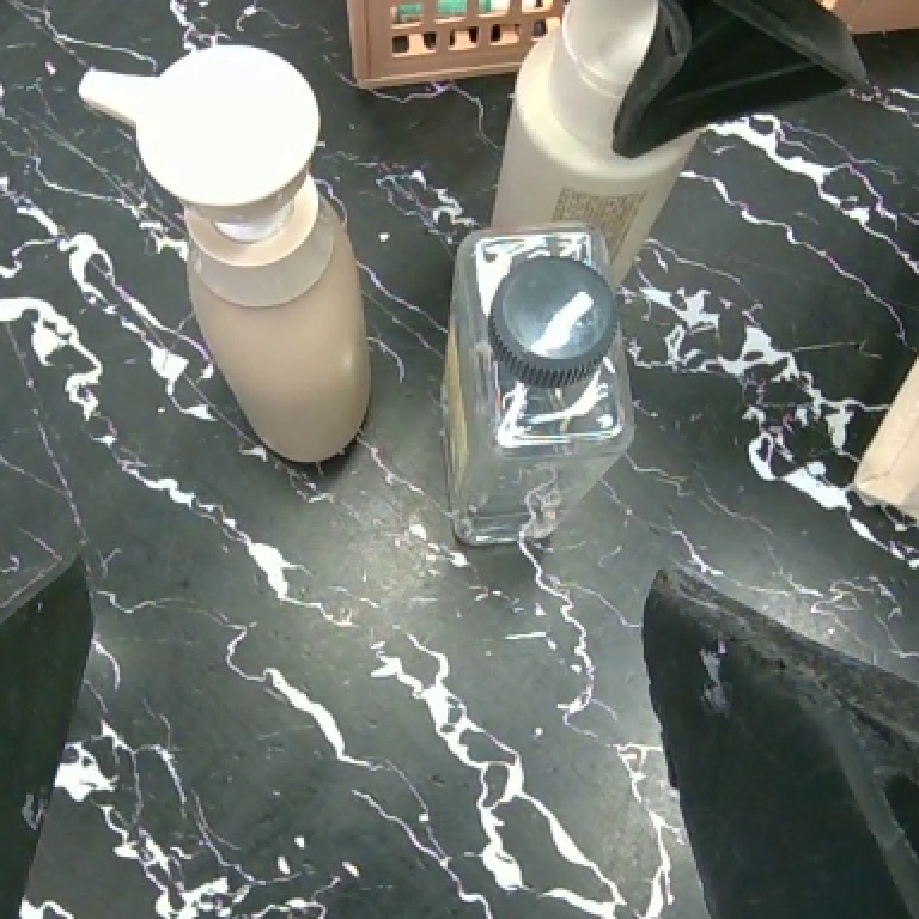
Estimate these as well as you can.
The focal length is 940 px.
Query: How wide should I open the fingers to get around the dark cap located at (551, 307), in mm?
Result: 34 millimeters
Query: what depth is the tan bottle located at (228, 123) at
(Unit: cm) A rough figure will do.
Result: 25 centimeters
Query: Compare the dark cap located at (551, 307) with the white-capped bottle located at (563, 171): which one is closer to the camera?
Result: The dark cap
